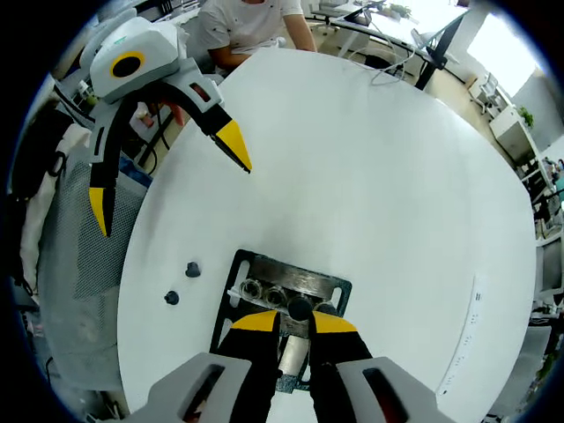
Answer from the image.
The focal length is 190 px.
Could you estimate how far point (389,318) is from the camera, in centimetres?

Roughly 19.4 cm.

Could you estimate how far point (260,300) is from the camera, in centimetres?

Roughly 15.6 cm.

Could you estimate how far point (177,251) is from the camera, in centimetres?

Roughly 21.0 cm.

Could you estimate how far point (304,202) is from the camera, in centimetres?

Roughly 22.8 cm.

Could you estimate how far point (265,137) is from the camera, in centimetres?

Roughly 25.1 cm.

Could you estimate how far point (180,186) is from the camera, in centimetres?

Roughly 23.1 cm.

